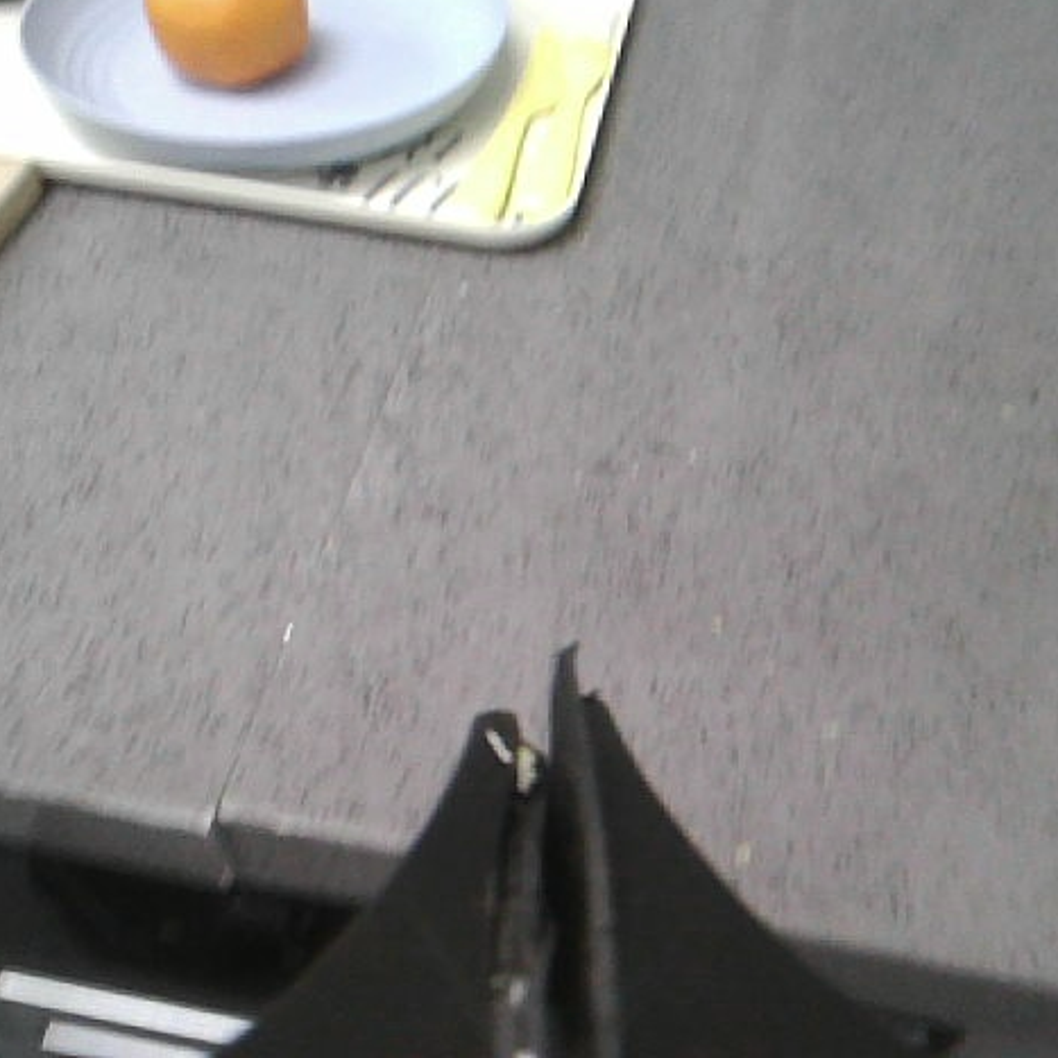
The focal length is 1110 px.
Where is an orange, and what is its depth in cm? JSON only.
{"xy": [229, 28], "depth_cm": 49.5}
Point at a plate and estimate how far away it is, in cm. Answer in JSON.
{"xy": [402, 44], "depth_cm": 57.9}
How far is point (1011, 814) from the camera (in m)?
0.307
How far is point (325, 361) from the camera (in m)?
0.418
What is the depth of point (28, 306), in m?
0.434
